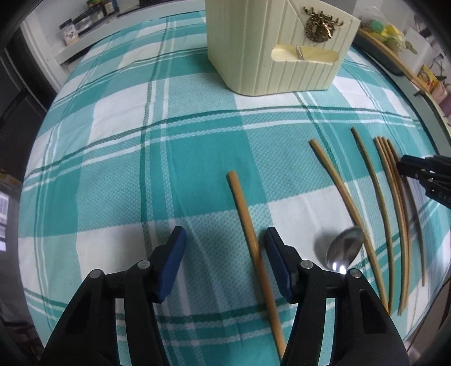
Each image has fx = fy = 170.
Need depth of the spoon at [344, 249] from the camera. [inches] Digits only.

3.7

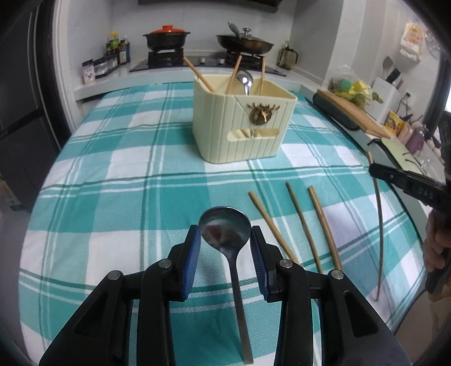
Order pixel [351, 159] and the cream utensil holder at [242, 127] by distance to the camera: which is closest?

cream utensil holder at [242, 127]

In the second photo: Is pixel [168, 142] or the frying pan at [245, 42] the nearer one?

pixel [168, 142]

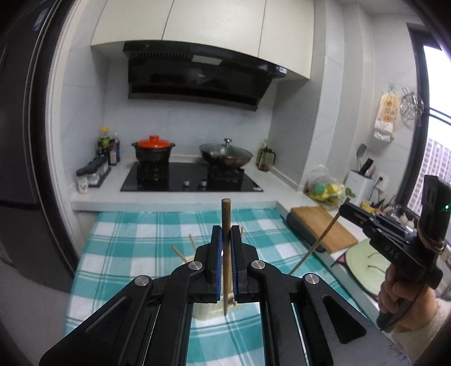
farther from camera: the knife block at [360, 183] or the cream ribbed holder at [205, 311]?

knife block

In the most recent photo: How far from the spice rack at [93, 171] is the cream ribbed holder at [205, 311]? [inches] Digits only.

29.5

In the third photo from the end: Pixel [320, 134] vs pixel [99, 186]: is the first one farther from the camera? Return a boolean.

true

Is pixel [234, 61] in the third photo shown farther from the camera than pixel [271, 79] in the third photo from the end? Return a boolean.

true

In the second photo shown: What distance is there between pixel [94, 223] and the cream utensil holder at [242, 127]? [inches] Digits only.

10.0

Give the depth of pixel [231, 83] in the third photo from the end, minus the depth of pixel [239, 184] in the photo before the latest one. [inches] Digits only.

-4.1

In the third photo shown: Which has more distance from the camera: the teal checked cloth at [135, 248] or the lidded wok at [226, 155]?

lidded wok

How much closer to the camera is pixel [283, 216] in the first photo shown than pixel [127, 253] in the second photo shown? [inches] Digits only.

2.0

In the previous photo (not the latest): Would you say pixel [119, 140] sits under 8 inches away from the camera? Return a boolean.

false

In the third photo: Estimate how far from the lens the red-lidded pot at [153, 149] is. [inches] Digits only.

31.1

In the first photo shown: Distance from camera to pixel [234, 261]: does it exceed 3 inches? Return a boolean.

true

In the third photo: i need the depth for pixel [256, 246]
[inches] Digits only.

24.0

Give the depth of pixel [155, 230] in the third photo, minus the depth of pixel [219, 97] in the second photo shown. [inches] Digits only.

15.6

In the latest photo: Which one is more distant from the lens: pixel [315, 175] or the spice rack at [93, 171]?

pixel [315, 175]

